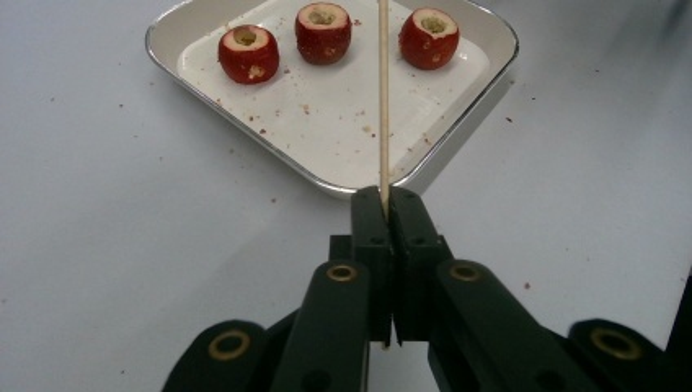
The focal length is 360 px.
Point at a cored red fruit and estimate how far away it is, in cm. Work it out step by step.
Position in the image: (248, 48)
Edge pixels: (219, 54), (278, 54)
Apparent span = 278 − 219 = 59 px
True span ≈ 2.7 cm
Depth = focal length × true span / apparent span = 360 × 2.7 / 59 = 16.5 cm
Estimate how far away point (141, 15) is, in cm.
20.4
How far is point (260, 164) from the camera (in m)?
0.158
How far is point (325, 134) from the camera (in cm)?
16.6
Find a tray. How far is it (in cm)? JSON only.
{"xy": [306, 113], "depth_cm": 17.1}
